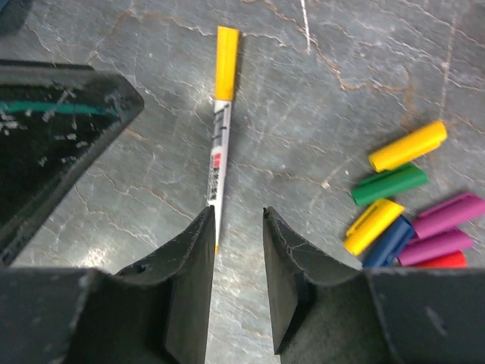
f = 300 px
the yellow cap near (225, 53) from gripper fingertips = 9.2 cm.
